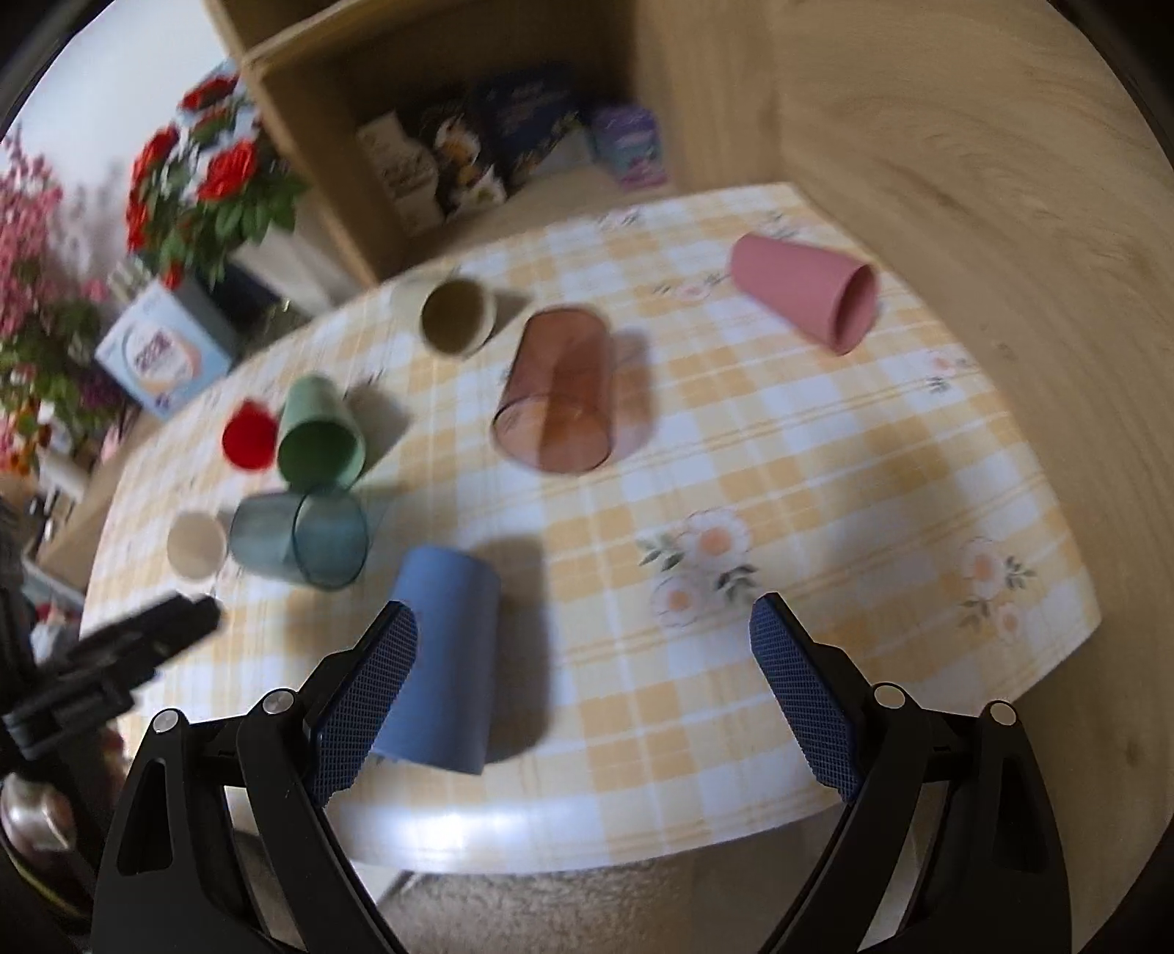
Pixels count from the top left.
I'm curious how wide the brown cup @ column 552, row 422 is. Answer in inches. About 2.3 in, judging by the image.
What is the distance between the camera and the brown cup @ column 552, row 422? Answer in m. I'd say 0.303 m.
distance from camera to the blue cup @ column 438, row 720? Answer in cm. The blue cup @ column 438, row 720 sits about 16.7 cm away.
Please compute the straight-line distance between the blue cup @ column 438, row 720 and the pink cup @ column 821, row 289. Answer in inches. Straight line: 12.7 in.
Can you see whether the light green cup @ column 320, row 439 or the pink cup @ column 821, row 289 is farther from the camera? The light green cup is the farther one.
